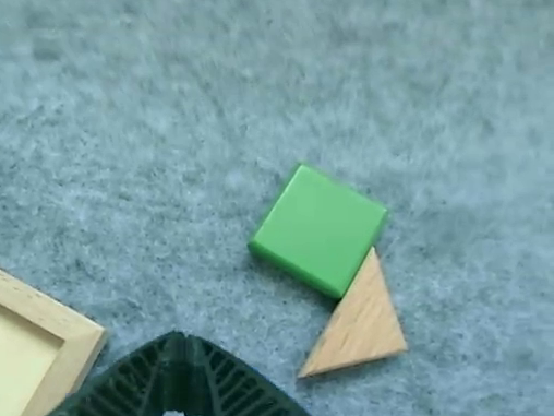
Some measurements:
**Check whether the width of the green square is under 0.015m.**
nope

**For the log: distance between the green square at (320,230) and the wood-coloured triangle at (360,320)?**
Approximately 0.032m.

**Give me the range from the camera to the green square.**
The camera is 0.164m from the green square.

